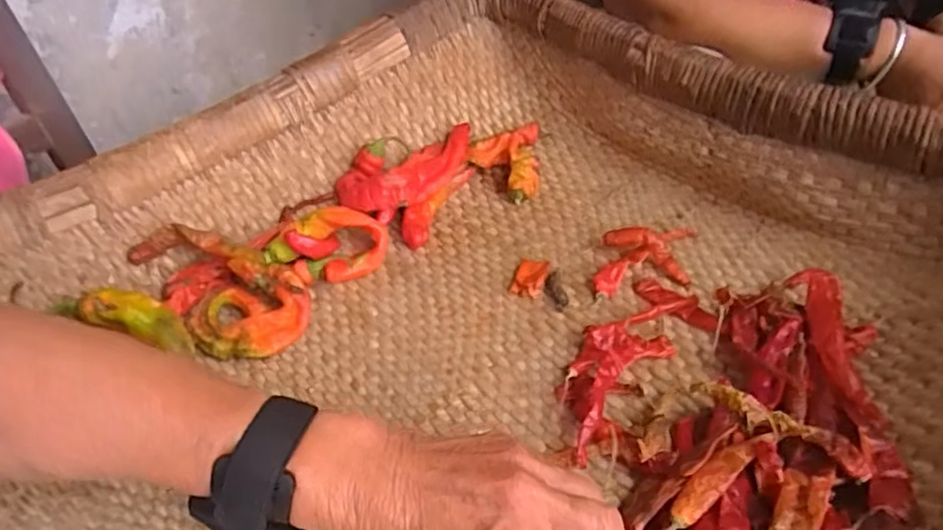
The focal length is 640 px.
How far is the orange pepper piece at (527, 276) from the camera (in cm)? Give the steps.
Edges: (535, 260), (523, 297)
Real size ~ 3.0 cm
Apparent size = sqrt((535 - 523)**2 + (297 - 260)**2) = 39 px
Distance from the camera = focal length * real size / apparent size = 640 * 3.0 / 39 = 49.2 cm
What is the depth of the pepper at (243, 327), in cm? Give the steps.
Edges: (186, 324), (309, 322)
Real size ~ 8.7 cm
Apparent size = sqrt((309 - 186)**2 + (324 - 322)**2) = 123 px
Distance from the camera = focal length * real size / apparent size = 640 * 8.7 / 123 = 45.3 cm
